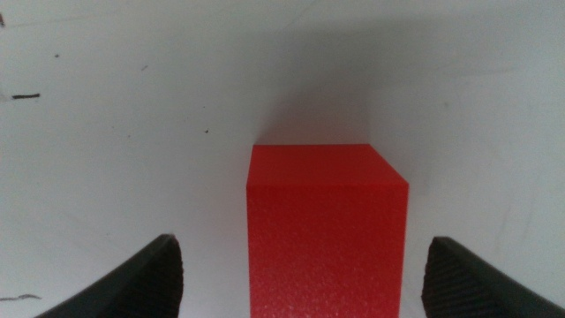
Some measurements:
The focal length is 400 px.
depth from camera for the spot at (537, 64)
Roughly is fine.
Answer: roughly 157 mm
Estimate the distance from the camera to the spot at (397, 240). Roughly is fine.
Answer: roughly 129 mm
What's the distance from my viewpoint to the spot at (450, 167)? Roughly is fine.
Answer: roughly 168 mm
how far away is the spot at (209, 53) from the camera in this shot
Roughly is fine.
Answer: roughly 153 mm
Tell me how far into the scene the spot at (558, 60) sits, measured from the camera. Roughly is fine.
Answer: roughly 157 mm
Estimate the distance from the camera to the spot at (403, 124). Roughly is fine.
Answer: roughly 163 mm
